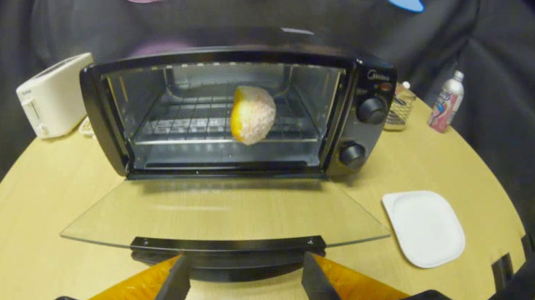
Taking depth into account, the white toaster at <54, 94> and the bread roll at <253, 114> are 17.0 in apart.
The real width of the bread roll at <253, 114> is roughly 1.8 in.
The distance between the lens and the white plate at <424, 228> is 10.3 in.
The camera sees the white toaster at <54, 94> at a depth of 13.3 in.
